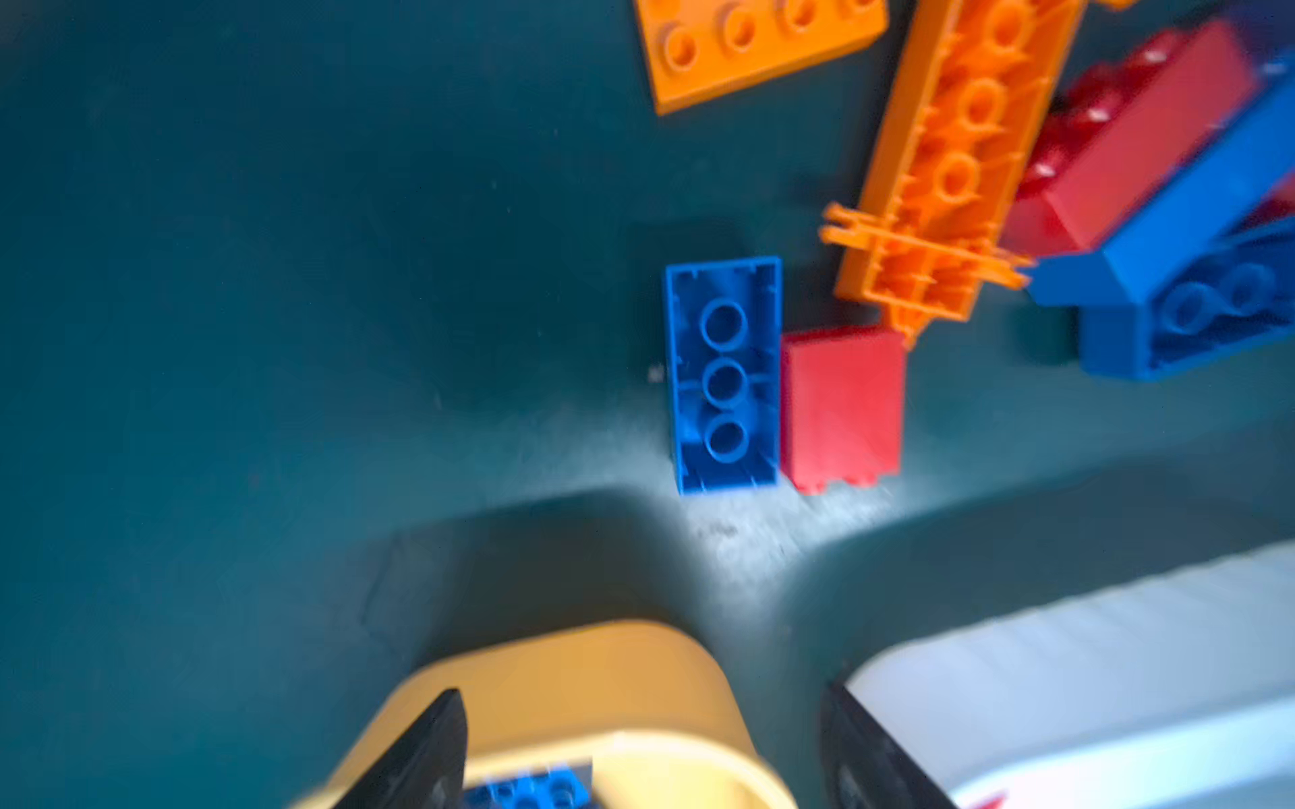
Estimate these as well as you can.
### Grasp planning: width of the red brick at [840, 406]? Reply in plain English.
I'd put it at 3.4 centimetres.

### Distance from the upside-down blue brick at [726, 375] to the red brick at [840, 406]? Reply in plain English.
Best guess: 3.4 centimetres.

